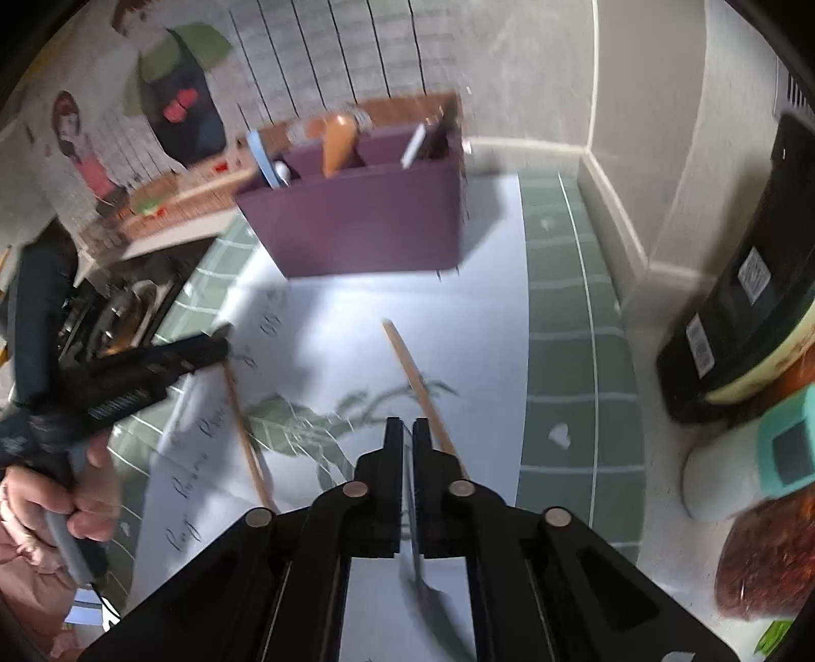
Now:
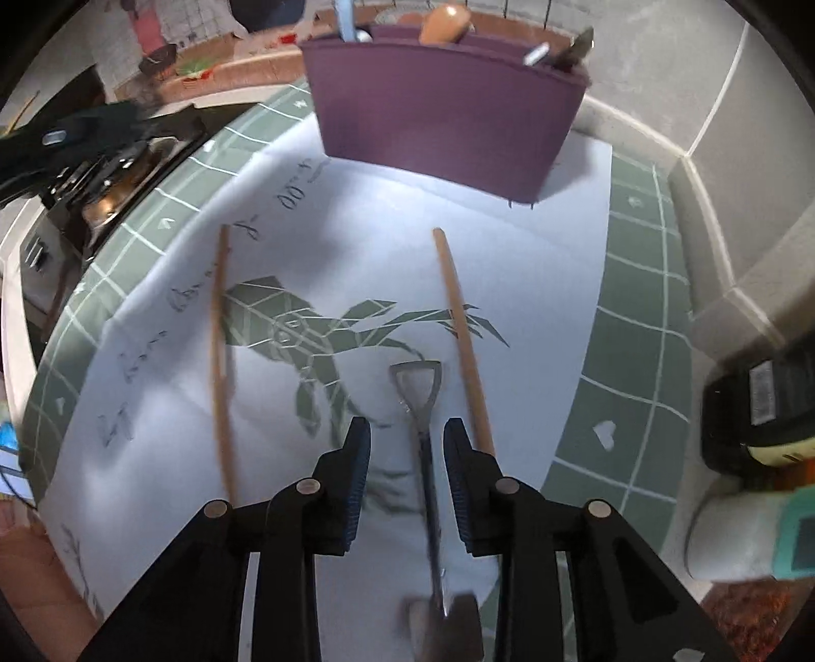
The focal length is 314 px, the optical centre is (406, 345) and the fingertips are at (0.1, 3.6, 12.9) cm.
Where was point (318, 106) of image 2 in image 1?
[265, 245]
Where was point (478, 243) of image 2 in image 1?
[420, 320]
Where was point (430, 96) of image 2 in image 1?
[346, 216]
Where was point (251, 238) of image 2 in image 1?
[250, 366]
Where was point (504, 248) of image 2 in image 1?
[442, 317]
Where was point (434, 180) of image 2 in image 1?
[374, 277]
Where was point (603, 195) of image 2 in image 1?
[518, 230]
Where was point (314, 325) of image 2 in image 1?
[316, 422]
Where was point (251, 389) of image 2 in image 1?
[285, 480]
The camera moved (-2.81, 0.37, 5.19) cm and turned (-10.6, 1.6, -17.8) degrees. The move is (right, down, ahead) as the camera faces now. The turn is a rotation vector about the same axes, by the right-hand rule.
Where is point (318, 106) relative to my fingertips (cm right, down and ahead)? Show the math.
Match in image 1: (265, 245)
Lens distortion: too large to triangulate
Estimated depth ≈ 17.4 cm
Right of the camera ≈ -6.5 cm
Down from the camera ≈ -17.7 cm
Offset = (right, down, depth) - fingertips = (-6.5, -17.7, 17.4) - (0.1, 3.6, 12.9) = (-6.6, -21.3, 4.5) cm
Between the fingers? no
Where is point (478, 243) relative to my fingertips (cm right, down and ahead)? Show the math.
Match in image 1: (420, 320)
Lens distortion: too large to triangulate
Estimated depth ≈ 18.2 cm
Right of the camera ≈ 4.4 cm
Down from the camera ≈ -6.3 cm
Offset = (right, down, depth) - fingertips = (4.4, -6.3, 18.2) - (0.1, 3.6, 12.9) = (4.3, -9.9, 5.3) cm
Between the fingers? no
